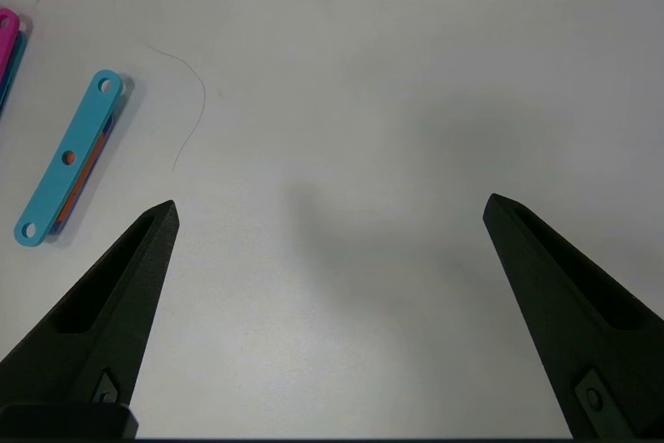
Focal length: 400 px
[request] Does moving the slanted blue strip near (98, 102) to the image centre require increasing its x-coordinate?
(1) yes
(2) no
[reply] (1)
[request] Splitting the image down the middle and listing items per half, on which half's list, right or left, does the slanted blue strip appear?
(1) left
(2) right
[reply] (1)
